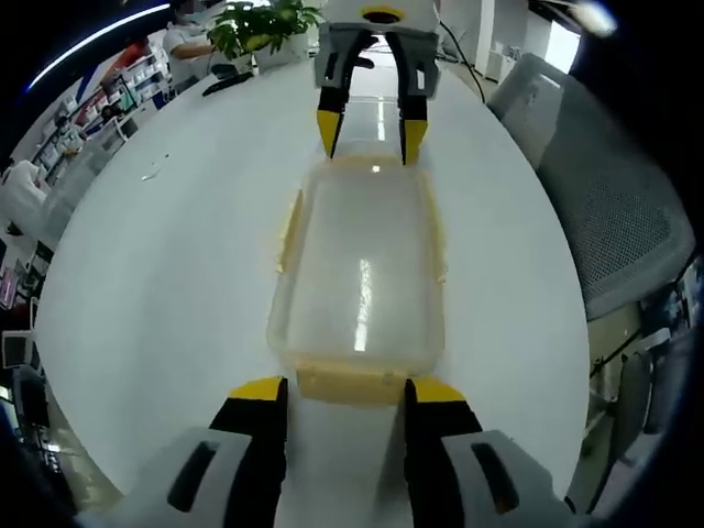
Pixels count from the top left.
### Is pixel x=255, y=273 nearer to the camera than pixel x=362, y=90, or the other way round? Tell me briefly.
Pixel x=255, y=273.

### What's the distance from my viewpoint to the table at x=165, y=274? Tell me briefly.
Depth: 172 mm.

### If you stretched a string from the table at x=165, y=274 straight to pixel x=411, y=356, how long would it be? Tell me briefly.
About 223 mm, straight-line.

